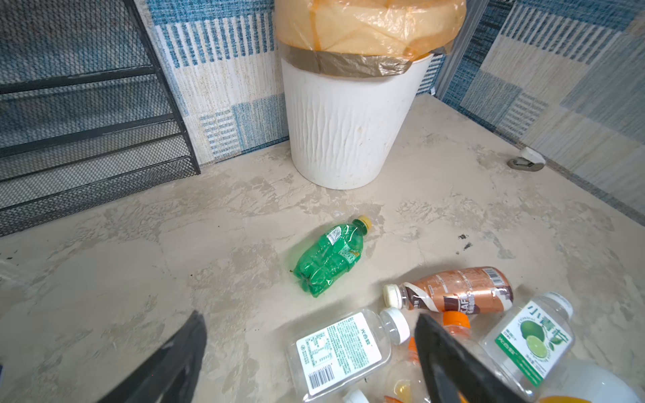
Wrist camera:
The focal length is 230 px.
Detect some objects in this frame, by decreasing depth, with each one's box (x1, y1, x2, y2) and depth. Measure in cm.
1. white trash bin: [282, 55, 431, 189], 36.8 cm
2. green plastic bottle: [293, 216, 372, 297], 35.5 cm
3. brown plastic bottle: [383, 267, 513, 314], 30.5 cm
4. clear plastic bottle: [481, 292, 575, 401], 29.0 cm
5. clear plastic bottle: [287, 308, 410, 402], 26.7 cm
6. orange plastic bag: [275, 0, 466, 77], 26.1 cm

